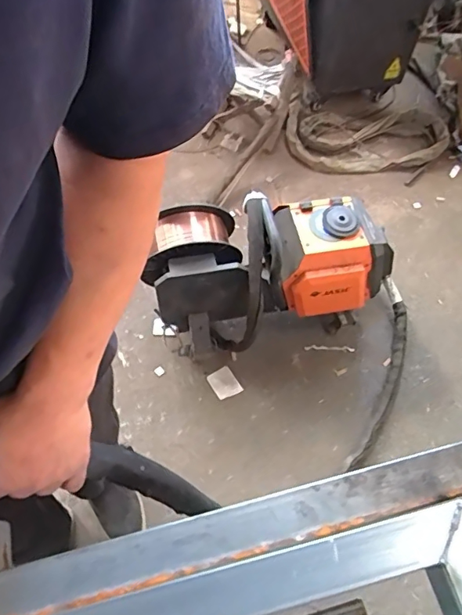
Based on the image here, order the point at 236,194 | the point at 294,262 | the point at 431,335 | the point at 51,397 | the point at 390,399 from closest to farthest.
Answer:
the point at 51,397 < the point at 294,262 < the point at 390,399 < the point at 431,335 < the point at 236,194

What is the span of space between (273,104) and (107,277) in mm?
1489

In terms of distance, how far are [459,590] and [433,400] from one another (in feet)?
3.385

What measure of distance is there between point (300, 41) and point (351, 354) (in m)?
1.199

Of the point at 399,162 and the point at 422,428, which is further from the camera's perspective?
the point at 399,162

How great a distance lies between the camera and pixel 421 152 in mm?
1715

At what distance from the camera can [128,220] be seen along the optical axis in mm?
368

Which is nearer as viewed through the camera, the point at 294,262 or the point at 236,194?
the point at 294,262

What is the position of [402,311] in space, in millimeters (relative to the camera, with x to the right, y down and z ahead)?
(513, 13, 1466)

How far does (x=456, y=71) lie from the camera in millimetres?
1864

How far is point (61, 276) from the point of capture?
0.347 meters

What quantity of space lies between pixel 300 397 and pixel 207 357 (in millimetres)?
283

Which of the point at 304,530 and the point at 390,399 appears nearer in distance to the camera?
the point at 304,530

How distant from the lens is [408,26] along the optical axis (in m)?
1.721

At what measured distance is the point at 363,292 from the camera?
4.378ft

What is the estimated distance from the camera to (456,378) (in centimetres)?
140.3

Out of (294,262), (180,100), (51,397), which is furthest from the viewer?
(294,262)

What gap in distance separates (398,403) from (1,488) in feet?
3.674

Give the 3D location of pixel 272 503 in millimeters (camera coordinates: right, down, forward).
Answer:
(37, 177, 442)

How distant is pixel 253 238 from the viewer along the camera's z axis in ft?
3.682

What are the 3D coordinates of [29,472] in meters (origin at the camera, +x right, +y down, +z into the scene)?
(-0.176, 0.144, 0.427)

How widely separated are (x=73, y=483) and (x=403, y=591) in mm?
995

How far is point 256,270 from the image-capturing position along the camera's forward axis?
1159 mm
